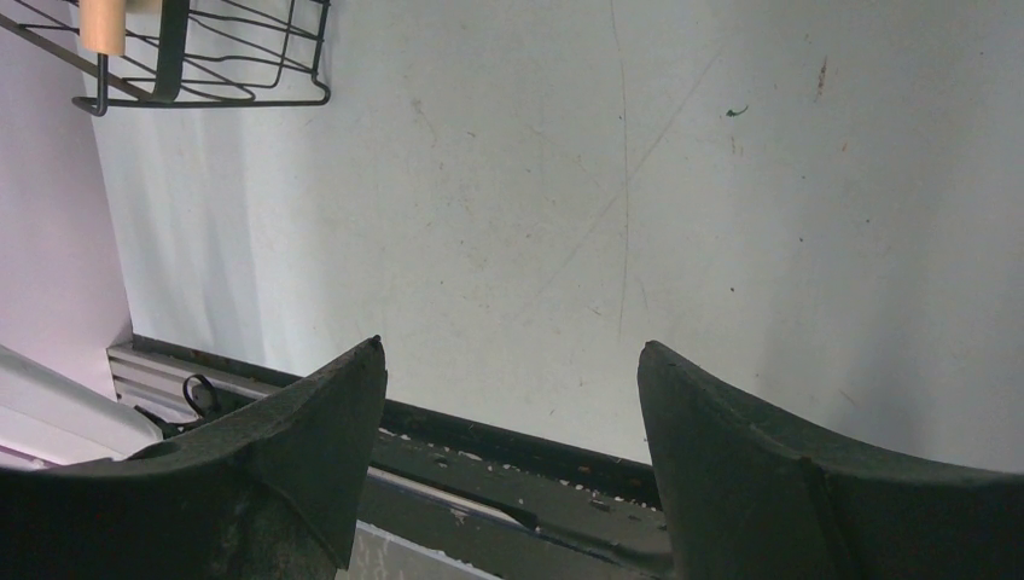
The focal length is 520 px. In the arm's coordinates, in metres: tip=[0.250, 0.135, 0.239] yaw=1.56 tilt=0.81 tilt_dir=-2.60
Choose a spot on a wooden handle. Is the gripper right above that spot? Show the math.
Wooden handle: at (100, 29)
Where the gripper would land: (677, 246)
Gap right in the image ≈ -0.256 m
Gap up in the image ≈ 0.118 m
Image right, in the arm's axes = (cos(yaw), sin(yaw)) = (cos(1.56), sin(1.56)) = (0.011, 1.000)
Image up, in the arm's axes = (-sin(yaw), cos(yaw)) = (-1.000, 0.011)
Move = gap right × image right + gap up × image up = -0.256 × (0.011, 1.000) + 0.118 × (-1.000, 0.011) = (-0.121, -0.255) m
New position = tip + move = (0.250, 0.135) + (-0.121, -0.255) = (0.129, -0.120) m
Length of the move = √((-0.121)² + (-0.255)²) = 0.282 m
Lined up (within 0.02 m)? 0.282 ≥ 0.02, so no
